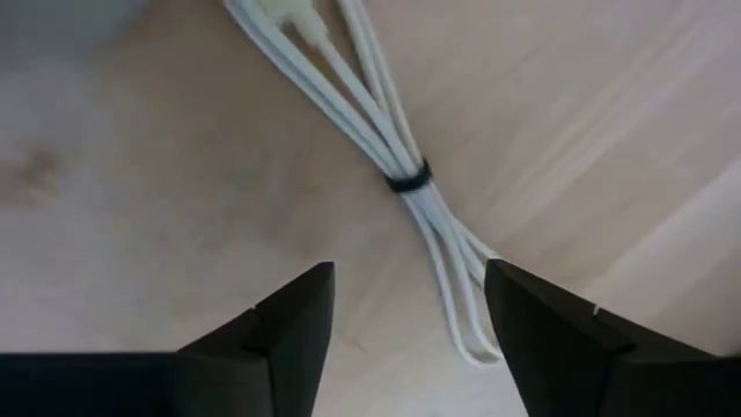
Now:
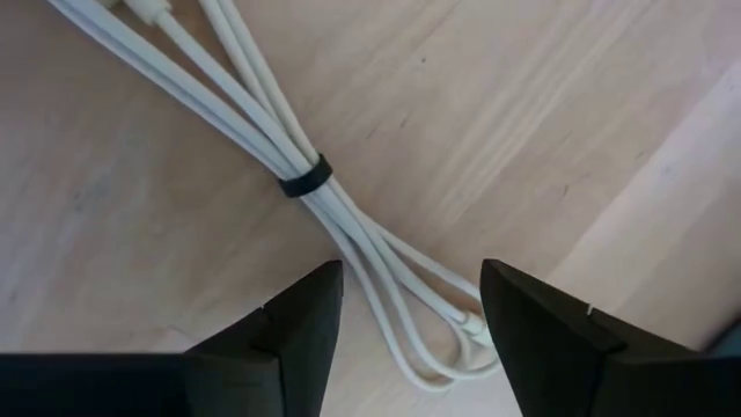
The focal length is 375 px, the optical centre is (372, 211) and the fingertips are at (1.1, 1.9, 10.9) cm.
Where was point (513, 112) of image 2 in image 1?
[584, 137]
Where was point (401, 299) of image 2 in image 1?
[470, 287]
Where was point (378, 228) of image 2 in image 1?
[459, 225]
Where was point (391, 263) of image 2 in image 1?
[465, 256]
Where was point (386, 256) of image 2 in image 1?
[462, 250]
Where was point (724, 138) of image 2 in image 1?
out of view
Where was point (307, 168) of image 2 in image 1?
[412, 171]
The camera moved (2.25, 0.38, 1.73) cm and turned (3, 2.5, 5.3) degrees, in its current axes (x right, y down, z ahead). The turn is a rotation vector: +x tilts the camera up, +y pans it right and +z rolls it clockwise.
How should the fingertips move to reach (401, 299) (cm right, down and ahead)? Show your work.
Match in image 1: (470, 287)
Lens distortion: small
With the camera's turn undone = (470, 287) rotated by (-3, -2.5, -5.3) degrees = (461, 298)
Shift in x = 461 - 401 = 60 px
Pixels from centre = 461 - 372 = 89 px
Depth = (focal length * move right - pixels from centre * move ahead) / shift = (375 * 2.25 - 89 * 1.73) / 60 = (843.75 - 153.97) / 60 = 689.78 / 60 = 11.5 cm
Right of the camera = (x - centre x) * depth / focal length = (401 - 372) * 11.5 / 375 = 0.9 cm
Down from the camera = (y - centre y) * depth / focal length = (299 - 211) * 11.5 / 375 = 2.7 cm
Offset = (right, down, depth) - fingertips = (0.9, 2.7, 11.5) - (1.1, 1.9, 10.9) = (-0.2, 0.8, 0.6) cm
If I closed now, would that point be between the fingertips? maybe
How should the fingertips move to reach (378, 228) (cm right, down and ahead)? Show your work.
Match in image 1: (459, 225)
Lens distortion: small
With the camera's turn undone = (459, 225) rotated by (-3, -2.5, -5.3) degrees = (444, 237)
Shift in x = 444 - 378 = 66 px
Pixels from centre = 444 - 372 = 72 px
Depth = (focal length * move right - pixels from centre * move ahead) / shift = (375 * 2.25 - 72 * 1.73) / 66 = (843.75 - 124.56) / 66 = 719.19 / 66 = 10.9 cm
Right of the camera = (x - centre x) * depth / focal length = (378 - 372) * 10.9 / 375 = 0.2 cm
Down from the camera = (y - centre y) * depth / focal length = (228 - 211) * 10.9 / 375 = 0.5 cm
Offset = (right, down, depth) - fingertips = (0.2, 0.5, 10.9) - (1.1, 1.9, 10.9) = (-0.9, -1.4, 0.0) cm
If I closed now, would that point be between the fingertips? maybe
